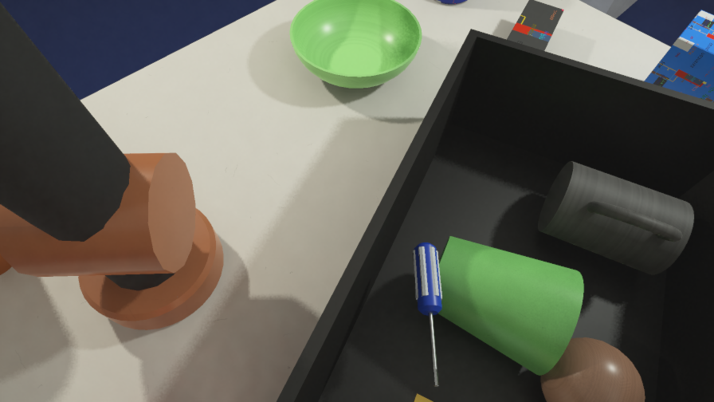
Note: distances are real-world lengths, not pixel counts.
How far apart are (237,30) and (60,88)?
40.4 cm

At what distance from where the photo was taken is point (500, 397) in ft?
1.10

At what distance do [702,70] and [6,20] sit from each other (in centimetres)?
55.9

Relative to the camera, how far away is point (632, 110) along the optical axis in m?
0.38

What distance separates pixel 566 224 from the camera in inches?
14.39

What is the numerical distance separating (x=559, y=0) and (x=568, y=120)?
0.31m

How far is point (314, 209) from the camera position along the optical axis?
42.4 cm

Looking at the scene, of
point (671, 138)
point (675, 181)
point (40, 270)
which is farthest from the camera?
point (675, 181)

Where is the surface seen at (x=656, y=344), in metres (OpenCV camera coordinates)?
(0.256, 0.122, 0.359)

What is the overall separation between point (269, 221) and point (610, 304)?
1.065ft

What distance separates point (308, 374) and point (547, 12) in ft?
1.74

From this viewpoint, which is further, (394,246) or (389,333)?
(394,246)

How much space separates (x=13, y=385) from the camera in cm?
33.3

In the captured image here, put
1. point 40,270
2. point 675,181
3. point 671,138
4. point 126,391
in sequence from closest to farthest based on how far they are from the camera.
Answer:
point 40,270 < point 126,391 < point 671,138 < point 675,181

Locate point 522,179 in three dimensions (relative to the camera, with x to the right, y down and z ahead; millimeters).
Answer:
(175, -22, 445)

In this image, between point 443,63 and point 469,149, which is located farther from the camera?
point 443,63

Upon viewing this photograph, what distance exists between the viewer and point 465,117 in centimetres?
46.7

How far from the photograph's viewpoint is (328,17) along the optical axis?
545 millimetres

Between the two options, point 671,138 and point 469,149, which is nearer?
point 671,138

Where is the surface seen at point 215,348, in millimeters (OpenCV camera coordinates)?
(-119, 123, 352)

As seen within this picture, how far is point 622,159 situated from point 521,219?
118 mm

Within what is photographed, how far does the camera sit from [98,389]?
333mm

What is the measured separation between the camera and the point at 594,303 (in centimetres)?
37.7
